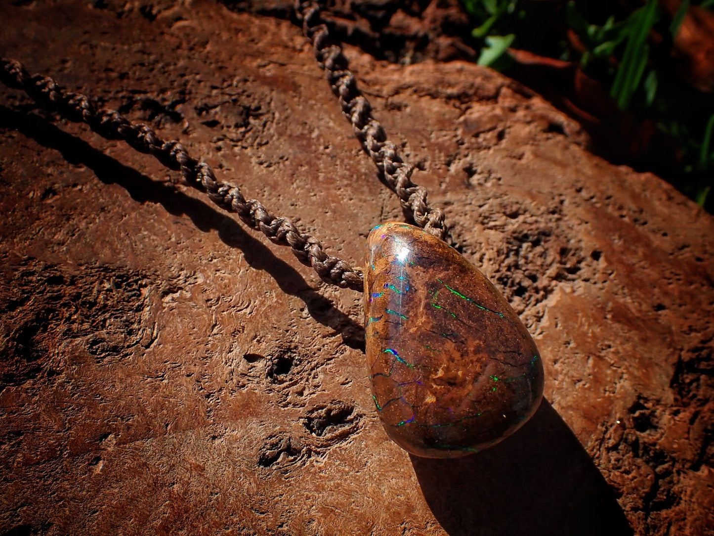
Q1. distance from point [352, 376] to the boulder opal pendant at [443, 349], in cm? Digits only.
A1. 1.7

Q2. Can you tell me which is farther away, point [293, 206] or the boulder opal pendant at [443, 349]?
A2. point [293, 206]

Q3. What's the distance from my viewpoint to point [52, 240], in cm? Digits only.
A3. 9.8

Q4. dist point [52, 240] to point [102, 169], in cm? Digits only.
A4. 1.5

Q5. what depth is point [102, 169] at
Answer in cm. Digits only.
A5. 10.6

Q6. How far from the camera would you say point [352, 376] is, in cm? Digits only.
A6. 9.1

